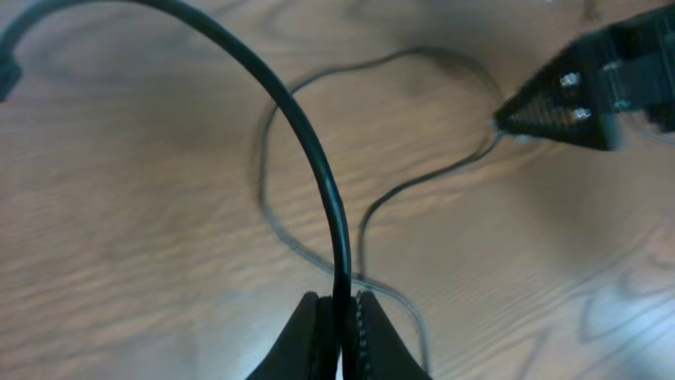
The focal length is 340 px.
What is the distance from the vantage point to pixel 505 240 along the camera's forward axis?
1.315 ft

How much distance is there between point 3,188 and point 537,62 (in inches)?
24.10

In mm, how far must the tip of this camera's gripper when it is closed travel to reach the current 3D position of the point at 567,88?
199

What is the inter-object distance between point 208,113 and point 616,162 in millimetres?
552

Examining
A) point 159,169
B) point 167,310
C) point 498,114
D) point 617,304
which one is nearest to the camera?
point 498,114

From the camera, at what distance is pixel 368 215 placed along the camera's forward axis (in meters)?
0.354

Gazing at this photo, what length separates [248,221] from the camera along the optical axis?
12.46 inches

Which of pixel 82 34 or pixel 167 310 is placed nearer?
pixel 167 310

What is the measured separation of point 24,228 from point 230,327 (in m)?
0.177

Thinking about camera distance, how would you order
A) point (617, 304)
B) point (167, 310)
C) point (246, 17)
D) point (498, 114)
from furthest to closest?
point (617, 304)
point (246, 17)
point (167, 310)
point (498, 114)

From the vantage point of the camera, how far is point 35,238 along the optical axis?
26.4 centimetres

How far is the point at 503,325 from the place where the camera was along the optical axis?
0.376 meters

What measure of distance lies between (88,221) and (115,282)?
5.5 cm

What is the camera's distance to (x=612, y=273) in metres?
0.442

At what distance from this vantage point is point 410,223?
0.367 m

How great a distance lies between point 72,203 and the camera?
276 mm

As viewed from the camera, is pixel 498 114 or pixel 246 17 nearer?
pixel 498 114

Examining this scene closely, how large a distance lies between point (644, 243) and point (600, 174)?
11.3 centimetres

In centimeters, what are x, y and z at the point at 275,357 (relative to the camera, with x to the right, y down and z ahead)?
(-1.2, 3.0, 6.1)

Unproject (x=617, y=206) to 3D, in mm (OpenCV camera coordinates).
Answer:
(386, 22, 472)

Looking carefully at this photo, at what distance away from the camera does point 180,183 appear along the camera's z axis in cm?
30.5

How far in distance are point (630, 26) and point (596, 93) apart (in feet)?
0.117

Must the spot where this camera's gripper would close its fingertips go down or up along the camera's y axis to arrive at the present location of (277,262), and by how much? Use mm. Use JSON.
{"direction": "down", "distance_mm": 33}

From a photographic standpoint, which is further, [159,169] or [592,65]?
[159,169]

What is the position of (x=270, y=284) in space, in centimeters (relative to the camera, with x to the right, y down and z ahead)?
(-6.3, 8.5, 31.1)

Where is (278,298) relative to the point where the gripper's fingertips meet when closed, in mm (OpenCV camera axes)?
(-54, 64, 215)

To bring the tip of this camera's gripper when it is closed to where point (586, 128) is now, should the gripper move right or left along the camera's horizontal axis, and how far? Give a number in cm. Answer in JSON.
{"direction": "right", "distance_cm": 14.6}
